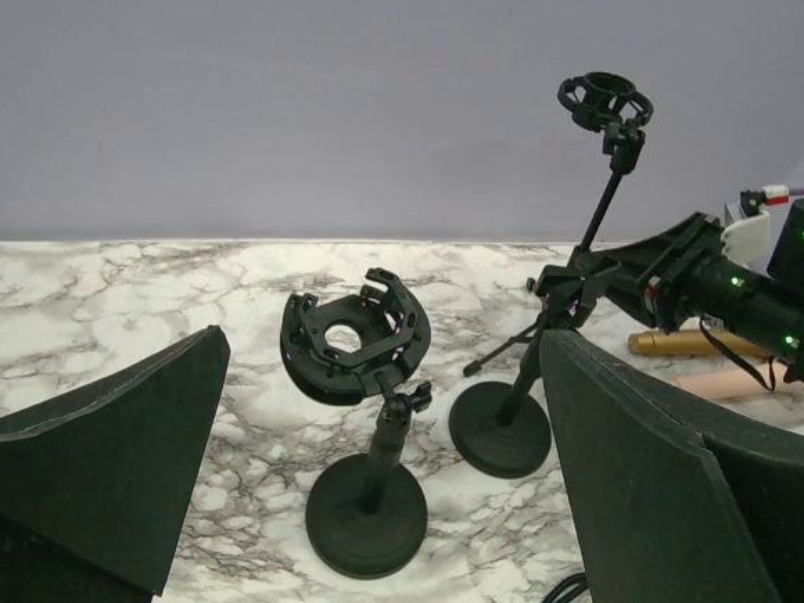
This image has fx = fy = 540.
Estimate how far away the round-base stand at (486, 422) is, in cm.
55.0
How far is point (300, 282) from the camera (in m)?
0.68
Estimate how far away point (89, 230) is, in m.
0.68
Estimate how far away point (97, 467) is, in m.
0.09
